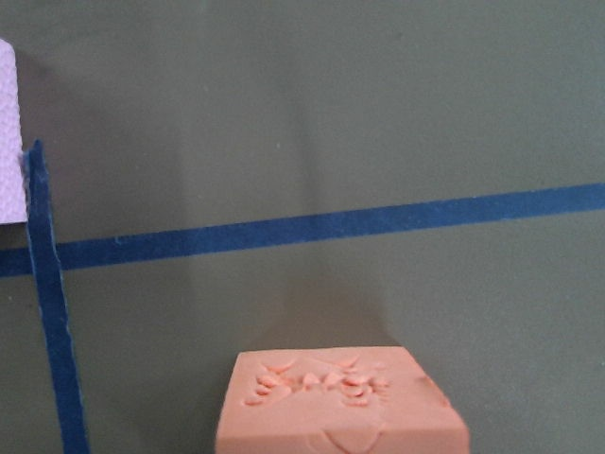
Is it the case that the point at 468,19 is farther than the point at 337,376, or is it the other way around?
the point at 468,19

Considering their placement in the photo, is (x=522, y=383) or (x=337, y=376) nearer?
(x=337, y=376)

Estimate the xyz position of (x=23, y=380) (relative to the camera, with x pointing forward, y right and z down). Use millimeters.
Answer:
(159, -102, 55)

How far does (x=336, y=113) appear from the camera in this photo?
15.9 centimetres

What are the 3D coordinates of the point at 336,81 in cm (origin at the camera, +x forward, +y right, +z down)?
(15.8, 1.2, -5.3)

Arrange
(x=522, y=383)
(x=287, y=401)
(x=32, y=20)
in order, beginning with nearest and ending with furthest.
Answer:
(x=287, y=401), (x=32, y=20), (x=522, y=383)

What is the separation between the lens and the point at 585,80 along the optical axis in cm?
16.3

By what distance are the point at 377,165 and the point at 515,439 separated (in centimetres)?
12.1

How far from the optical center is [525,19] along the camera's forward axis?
160mm

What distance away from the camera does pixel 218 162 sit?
158 mm

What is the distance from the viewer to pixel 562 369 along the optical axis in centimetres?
17.1

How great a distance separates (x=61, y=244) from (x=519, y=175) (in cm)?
16.9

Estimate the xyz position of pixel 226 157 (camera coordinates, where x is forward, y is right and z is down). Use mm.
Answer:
(158, -27, -26)

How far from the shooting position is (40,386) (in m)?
0.16

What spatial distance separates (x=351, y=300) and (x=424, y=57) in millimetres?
93

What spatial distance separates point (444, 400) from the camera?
0.392 ft

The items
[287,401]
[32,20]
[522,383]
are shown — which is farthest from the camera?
[522,383]

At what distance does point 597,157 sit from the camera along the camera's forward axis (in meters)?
0.17

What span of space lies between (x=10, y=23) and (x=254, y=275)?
4.78 inches

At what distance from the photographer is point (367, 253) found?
0.16 meters

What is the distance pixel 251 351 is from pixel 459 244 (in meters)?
0.09

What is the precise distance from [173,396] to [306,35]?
0.460 feet
